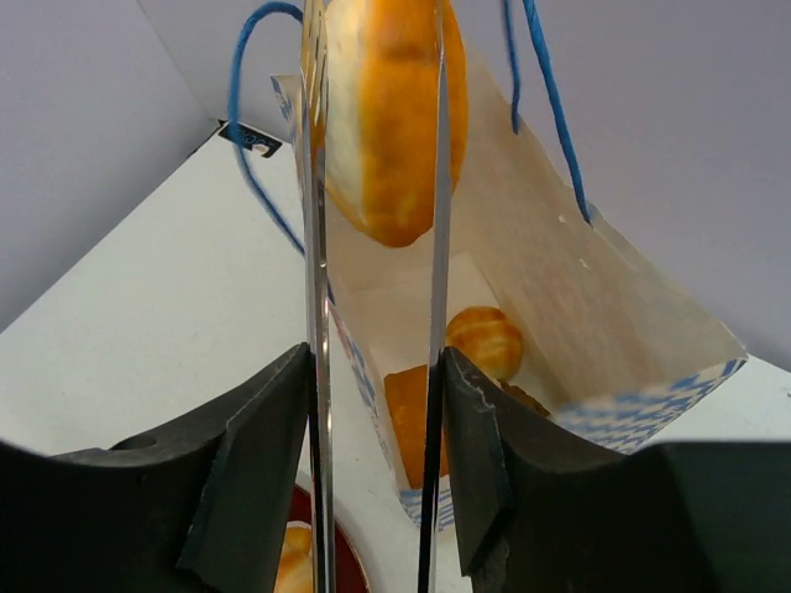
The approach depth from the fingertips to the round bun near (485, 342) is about 15.5 cm.
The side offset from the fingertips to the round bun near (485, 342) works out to 8.2 cm to the right.
